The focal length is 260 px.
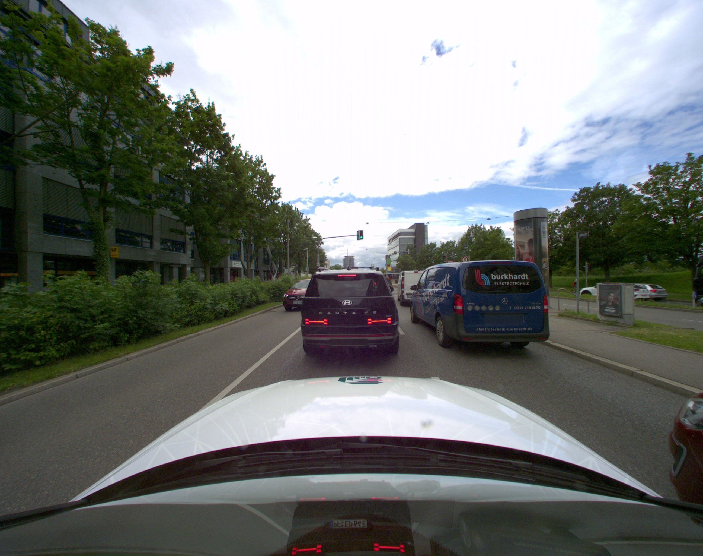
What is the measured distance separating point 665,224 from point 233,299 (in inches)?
1318

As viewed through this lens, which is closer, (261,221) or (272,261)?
(261,221)

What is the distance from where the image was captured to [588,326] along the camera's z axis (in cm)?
731

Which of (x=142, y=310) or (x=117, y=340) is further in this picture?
(x=142, y=310)

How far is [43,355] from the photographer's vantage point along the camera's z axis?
184 inches

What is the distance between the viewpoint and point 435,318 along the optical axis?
20.8 feet

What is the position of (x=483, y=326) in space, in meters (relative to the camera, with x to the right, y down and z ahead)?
(2.41, 0.94, 4.99)

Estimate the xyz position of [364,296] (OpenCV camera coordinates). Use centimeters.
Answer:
(14, 35, 452)

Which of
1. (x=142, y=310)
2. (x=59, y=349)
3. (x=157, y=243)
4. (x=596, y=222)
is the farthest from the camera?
(x=596, y=222)

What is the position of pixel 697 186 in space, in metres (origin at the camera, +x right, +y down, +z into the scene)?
(27.85, -7.24, 21.48)

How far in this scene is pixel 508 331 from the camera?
4963 millimetres

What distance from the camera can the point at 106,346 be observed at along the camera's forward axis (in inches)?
236

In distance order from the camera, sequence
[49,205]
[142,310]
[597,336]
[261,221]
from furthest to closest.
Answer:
[261,221] → [49,205] → [142,310] → [597,336]

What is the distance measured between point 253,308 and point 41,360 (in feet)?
30.0

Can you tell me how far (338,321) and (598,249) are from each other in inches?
1535

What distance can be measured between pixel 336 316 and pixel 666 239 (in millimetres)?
32415

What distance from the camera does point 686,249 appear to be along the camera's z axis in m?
21.5

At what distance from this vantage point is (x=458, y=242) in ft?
201

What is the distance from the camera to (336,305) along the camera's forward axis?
4.39 metres

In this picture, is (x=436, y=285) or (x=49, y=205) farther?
(x=49, y=205)

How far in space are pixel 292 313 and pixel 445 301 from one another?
8.51 meters

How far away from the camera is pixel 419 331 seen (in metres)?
7.57

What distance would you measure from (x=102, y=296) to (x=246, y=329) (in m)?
3.70
